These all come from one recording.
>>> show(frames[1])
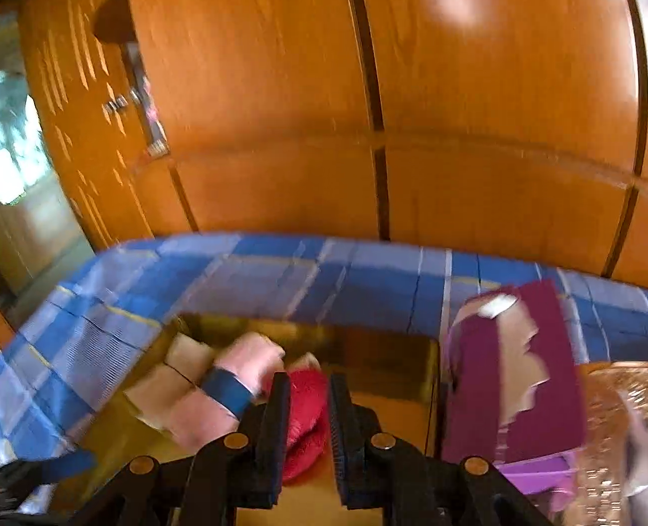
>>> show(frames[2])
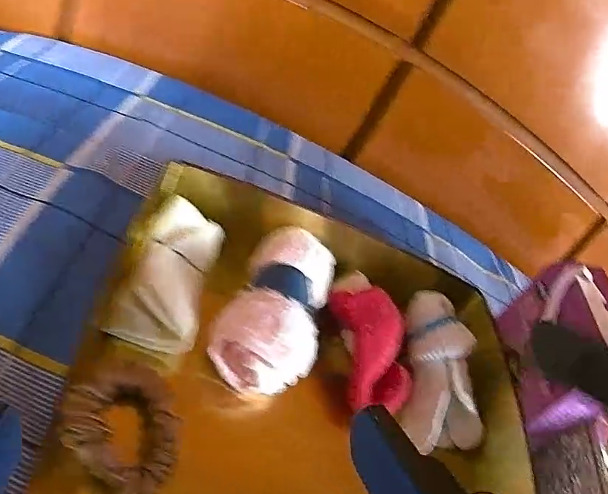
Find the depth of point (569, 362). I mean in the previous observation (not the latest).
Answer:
9.4 centimetres.
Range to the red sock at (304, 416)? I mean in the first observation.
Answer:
21.5 centimetres.
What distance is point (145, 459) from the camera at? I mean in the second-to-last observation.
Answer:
5.8 centimetres.
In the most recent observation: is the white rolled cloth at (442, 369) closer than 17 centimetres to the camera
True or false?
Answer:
False.
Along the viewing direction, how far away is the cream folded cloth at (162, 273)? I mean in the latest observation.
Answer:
23.7 centimetres.
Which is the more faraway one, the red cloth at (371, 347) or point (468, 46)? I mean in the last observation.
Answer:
Point (468, 46).
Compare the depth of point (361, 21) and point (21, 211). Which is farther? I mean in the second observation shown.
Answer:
Point (361, 21).
